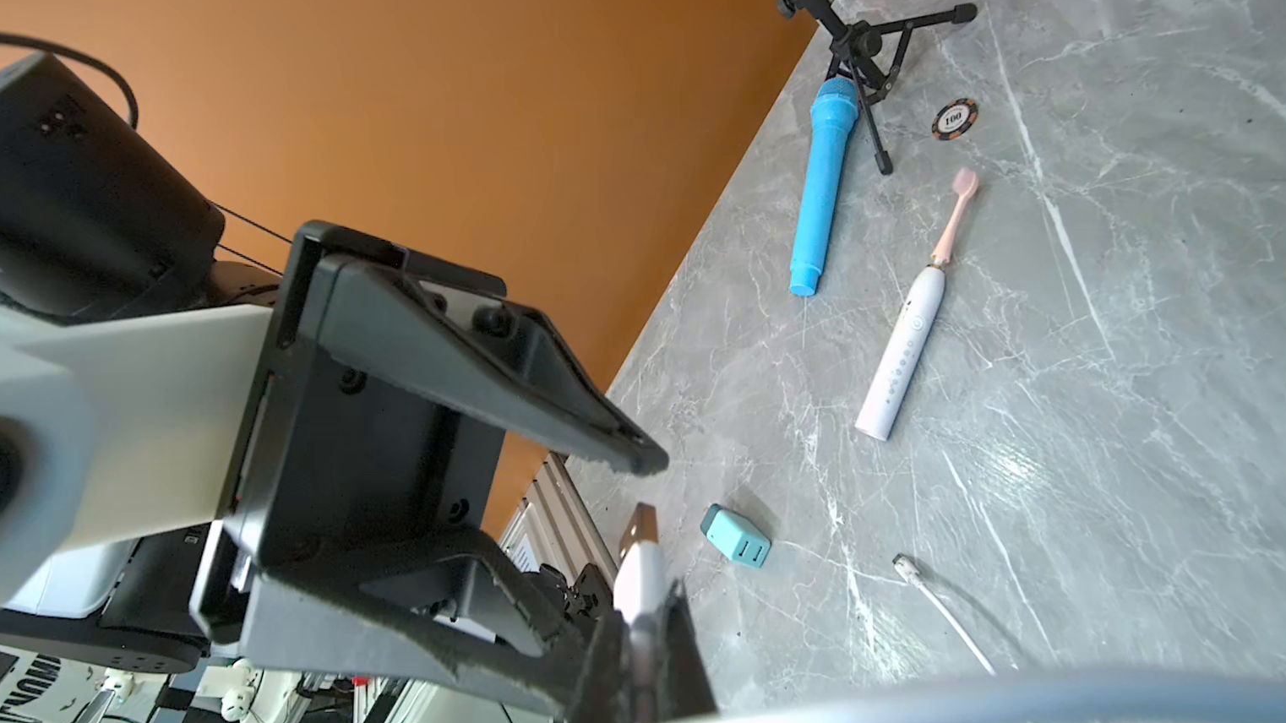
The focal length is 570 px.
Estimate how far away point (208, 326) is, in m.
0.131
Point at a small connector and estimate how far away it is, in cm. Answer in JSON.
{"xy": [732, 533], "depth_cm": 47.0}
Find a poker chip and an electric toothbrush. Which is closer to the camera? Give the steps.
Poker chip: pixel (957, 114), depth ≈ 51.9 cm
Electric toothbrush: pixel (912, 329), depth ≈ 44.2 cm
Compare the depths: 44.2 < 51.9
Closer: electric toothbrush
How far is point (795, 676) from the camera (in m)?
0.421
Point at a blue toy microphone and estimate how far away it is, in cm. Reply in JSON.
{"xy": [833, 111], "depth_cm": 59.5}
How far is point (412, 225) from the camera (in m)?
0.680
